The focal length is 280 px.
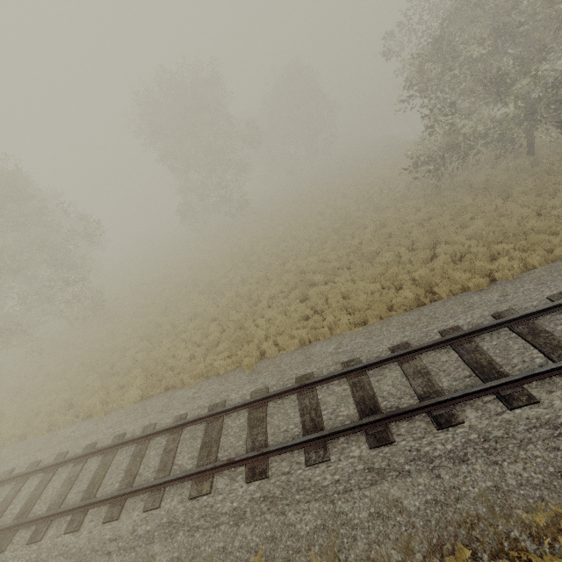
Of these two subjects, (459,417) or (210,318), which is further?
(210,318)

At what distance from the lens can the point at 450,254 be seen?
1166 centimetres

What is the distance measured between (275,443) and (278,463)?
49 cm

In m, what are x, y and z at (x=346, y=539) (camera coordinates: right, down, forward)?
(1.12, 4.43, 4.81)

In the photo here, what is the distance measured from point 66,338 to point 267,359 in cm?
1812

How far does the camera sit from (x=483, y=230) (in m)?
12.0

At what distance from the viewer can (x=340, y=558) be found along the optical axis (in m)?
4.68

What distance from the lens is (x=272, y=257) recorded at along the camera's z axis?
17.8m

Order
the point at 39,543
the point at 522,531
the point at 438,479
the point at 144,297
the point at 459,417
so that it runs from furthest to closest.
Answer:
the point at 144,297 → the point at 39,543 → the point at 459,417 → the point at 438,479 → the point at 522,531

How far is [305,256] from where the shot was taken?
654 inches

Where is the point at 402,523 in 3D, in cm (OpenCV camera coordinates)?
(204, 408, 472)

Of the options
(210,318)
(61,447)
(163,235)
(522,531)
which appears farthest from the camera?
(163,235)

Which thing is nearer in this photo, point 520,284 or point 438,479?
point 438,479

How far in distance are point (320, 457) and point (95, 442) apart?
7.53 metres

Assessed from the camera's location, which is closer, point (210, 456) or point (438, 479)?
point (438, 479)

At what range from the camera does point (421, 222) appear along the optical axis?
1483 cm

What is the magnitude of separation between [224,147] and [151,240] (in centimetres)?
2538

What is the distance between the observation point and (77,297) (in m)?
19.0

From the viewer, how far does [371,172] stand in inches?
1106

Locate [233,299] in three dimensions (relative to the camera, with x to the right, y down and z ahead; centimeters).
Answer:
(-259, 97, 1518)

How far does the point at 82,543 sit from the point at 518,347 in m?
10.9

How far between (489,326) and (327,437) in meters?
4.81
